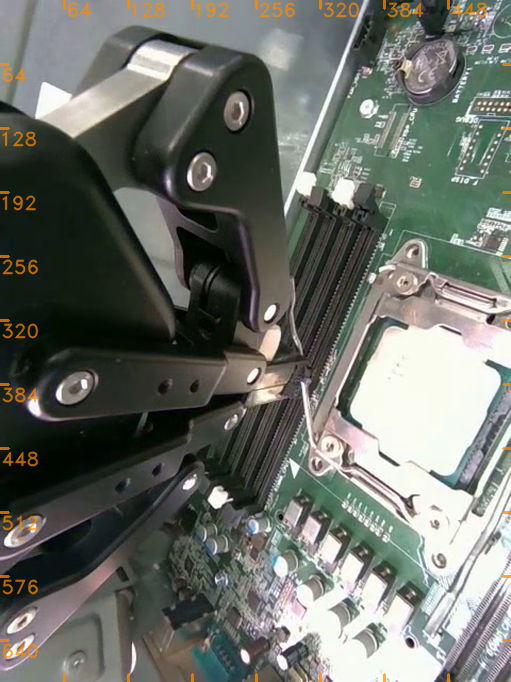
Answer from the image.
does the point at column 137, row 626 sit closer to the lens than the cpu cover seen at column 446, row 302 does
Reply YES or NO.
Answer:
NO
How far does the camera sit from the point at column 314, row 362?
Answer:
about 18.3 cm
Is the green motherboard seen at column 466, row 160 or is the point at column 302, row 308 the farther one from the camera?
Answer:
the point at column 302, row 308
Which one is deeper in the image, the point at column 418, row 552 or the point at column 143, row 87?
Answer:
the point at column 418, row 552
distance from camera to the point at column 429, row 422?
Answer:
about 14.1 cm
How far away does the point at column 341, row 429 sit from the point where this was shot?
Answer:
about 16.4 cm
